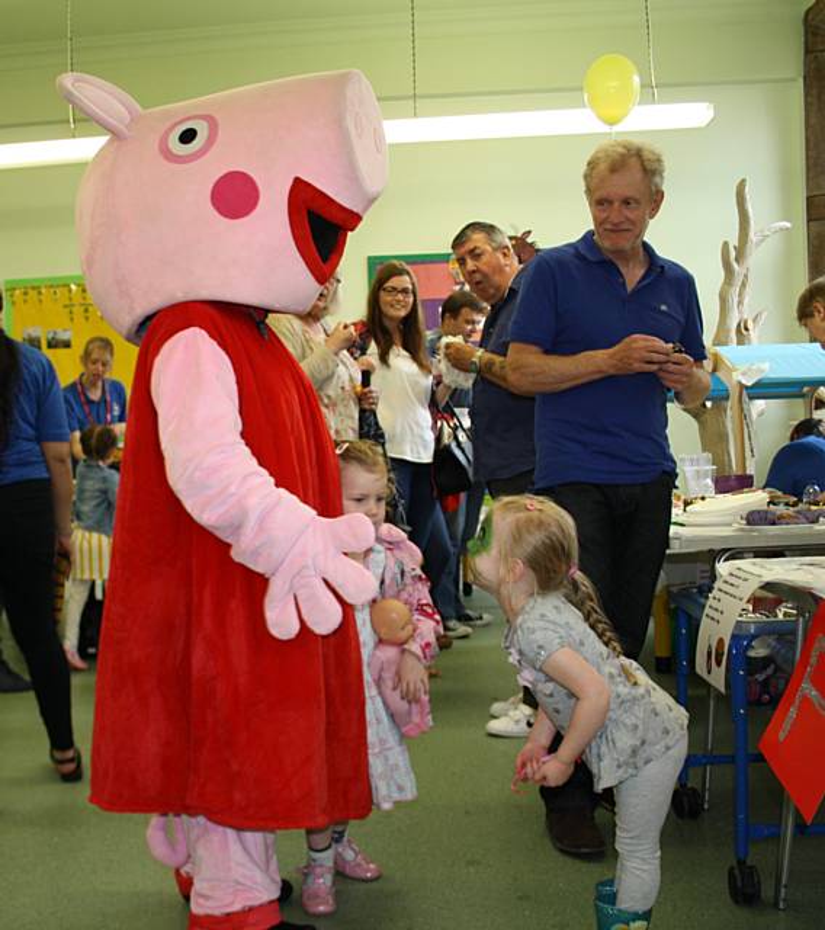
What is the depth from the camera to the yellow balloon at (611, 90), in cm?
528.5
